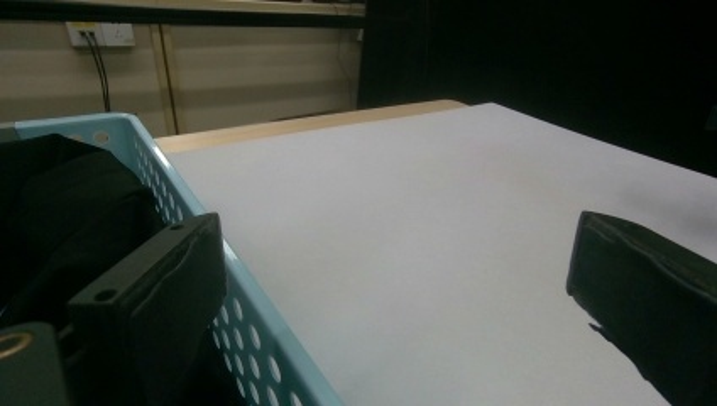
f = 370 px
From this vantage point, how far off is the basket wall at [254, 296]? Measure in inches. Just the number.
4.9
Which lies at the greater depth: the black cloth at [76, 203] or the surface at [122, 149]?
surface at [122, 149]
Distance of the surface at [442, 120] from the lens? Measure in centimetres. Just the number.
59.8
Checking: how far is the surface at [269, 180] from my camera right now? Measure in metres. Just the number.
0.372
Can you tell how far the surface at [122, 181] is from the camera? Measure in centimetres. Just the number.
22.0
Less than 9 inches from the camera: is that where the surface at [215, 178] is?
no
